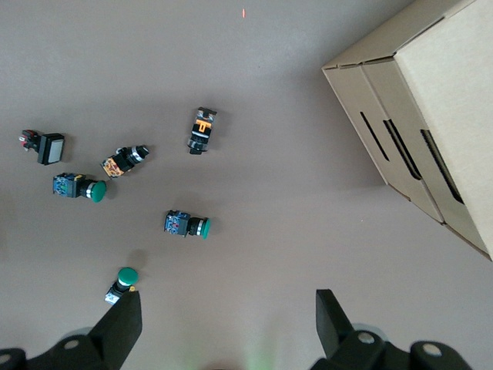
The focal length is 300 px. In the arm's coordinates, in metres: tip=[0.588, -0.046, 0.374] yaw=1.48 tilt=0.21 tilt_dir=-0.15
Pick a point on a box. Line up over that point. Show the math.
Box: at (411, 85)
Going straight down, the gripper lands at: (242, 152)
Gap right in the image ≈ 0.149 m
Gap up in the image ≈ 0.109 m
Image right, in the arm's axes = (cos(yaw), sin(yaw)) = (cos(1.48), sin(1.48)) = (0.091, 0.996)
Image up, in the arm's axes = (-sin(yaw), cos(yaw)) = (-0.996, 0.091)
Move = gap right × image right + gap up × image up = 0.149 × (0.091, 0.996) + 0.109 × (-0.996, 0.091) = (-0.095, 0.158) m
Target = tip + move = (0.588, -0.046) + (-0.095, 0.158) = (0.493, 0.112) m
Distance to move = √((-0.095)² + 0.158²) = 0.184 m
Already lined up (within 0.02 m)? 0.184 ≥ 0.02, so no
